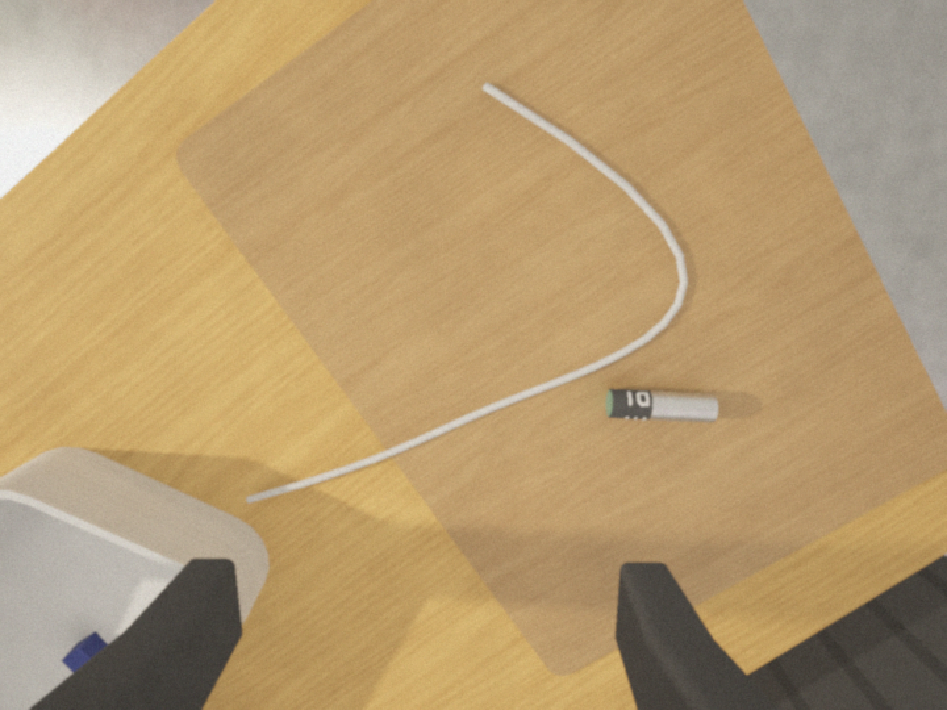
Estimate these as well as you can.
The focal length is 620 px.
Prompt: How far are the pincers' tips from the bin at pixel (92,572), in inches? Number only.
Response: 15.7

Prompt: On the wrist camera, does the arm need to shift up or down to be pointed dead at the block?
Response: down

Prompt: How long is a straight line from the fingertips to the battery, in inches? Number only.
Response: 11.0

